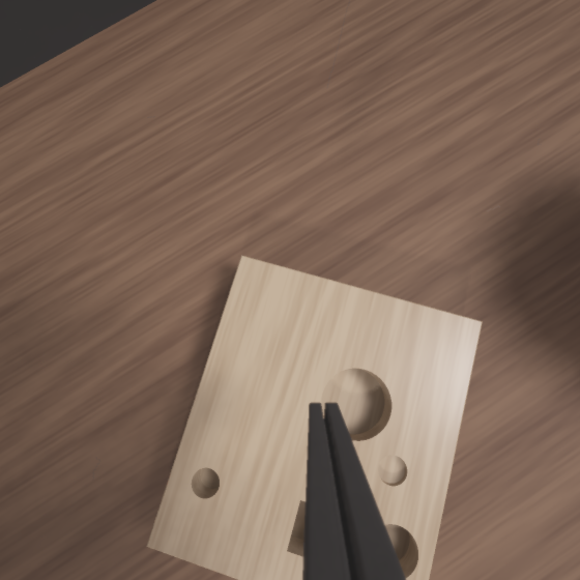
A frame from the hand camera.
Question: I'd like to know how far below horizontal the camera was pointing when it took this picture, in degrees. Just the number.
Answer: 79

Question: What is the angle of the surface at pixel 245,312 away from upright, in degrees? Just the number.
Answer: 90

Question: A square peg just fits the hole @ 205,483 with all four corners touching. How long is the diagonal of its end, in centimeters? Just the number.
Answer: 1.2

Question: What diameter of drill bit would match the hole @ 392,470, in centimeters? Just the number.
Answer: 1.2

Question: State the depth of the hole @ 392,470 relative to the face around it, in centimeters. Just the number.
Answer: 0.4

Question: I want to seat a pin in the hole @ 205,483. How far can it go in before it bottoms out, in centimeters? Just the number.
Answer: 1.3

